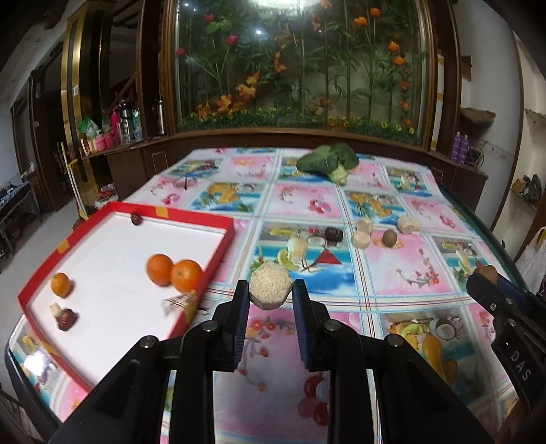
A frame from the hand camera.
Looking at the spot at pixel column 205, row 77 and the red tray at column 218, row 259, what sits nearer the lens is the red tray at column 218, row 259.
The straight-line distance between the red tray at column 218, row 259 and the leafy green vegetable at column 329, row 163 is 0.33m.
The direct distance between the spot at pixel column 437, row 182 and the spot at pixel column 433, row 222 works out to 0.31m.
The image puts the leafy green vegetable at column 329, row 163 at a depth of 0.43m.
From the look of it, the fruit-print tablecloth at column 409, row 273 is 0.23m from the camera.
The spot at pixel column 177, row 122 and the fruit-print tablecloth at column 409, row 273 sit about 1.59m from each other.
